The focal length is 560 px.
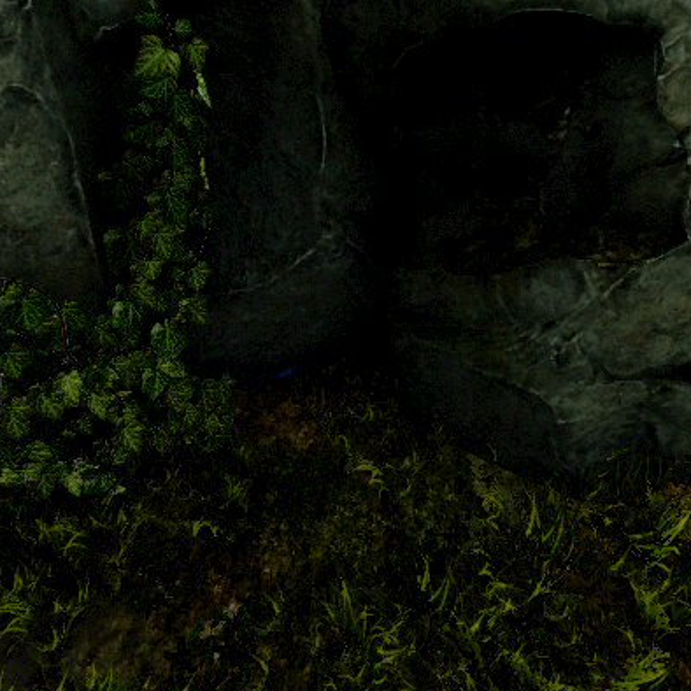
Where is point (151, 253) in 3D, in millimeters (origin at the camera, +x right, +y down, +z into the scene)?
(-1316, -663, 3913)

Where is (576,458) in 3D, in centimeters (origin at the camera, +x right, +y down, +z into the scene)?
(160, 75, 389)

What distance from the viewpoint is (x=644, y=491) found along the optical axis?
13.2ft

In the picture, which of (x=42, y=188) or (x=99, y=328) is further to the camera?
(x=99, y=328)

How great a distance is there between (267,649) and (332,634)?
1.33 ft

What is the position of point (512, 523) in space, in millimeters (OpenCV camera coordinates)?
(1183, 1202, 4044)

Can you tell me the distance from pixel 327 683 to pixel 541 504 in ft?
5.63

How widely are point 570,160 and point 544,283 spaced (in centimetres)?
85

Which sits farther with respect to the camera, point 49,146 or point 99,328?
point 99,328

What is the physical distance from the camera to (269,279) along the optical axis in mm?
4193

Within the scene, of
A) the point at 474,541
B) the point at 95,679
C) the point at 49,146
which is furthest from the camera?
the point at 474,541

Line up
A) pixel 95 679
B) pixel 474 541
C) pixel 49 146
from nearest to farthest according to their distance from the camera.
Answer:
pixel 49 146 → pixel 95 679 → pixel 474 541

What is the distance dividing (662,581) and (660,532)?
0.28 meters

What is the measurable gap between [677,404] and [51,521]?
14.1ft

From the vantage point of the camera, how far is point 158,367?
13.5ft

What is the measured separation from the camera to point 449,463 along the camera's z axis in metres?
4.45

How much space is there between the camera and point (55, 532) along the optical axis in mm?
4081

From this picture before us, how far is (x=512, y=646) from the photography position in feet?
10.9

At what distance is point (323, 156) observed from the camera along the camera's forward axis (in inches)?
147

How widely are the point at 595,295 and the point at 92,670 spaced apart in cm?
375

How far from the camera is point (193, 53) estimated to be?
3.03 metres

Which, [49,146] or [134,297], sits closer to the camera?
[49,146]

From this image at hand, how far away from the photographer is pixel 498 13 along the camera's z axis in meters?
2.78
